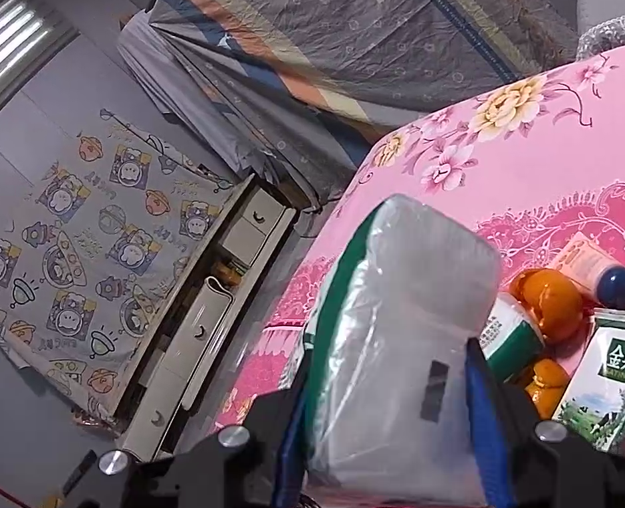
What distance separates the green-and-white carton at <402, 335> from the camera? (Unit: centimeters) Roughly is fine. 11
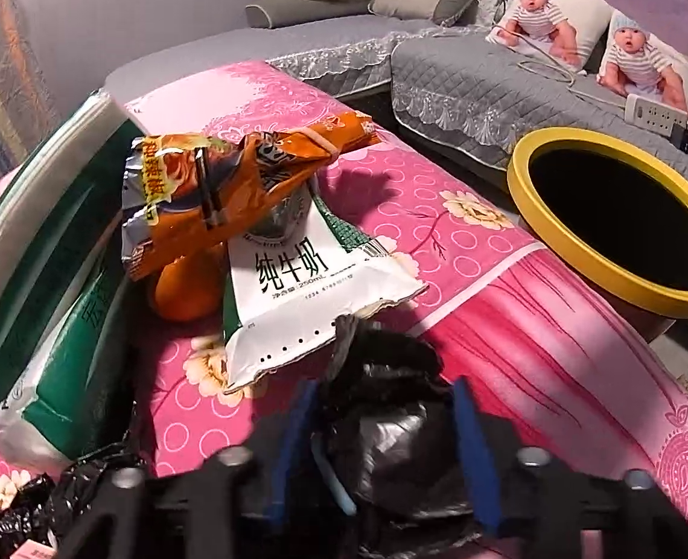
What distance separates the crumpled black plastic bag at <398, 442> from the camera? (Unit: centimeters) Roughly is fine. 10
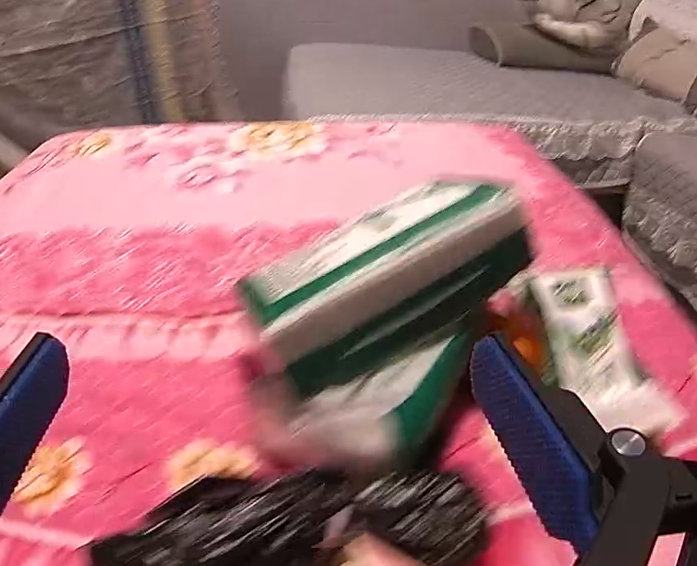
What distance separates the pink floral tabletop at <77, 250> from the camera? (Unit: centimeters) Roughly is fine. 41
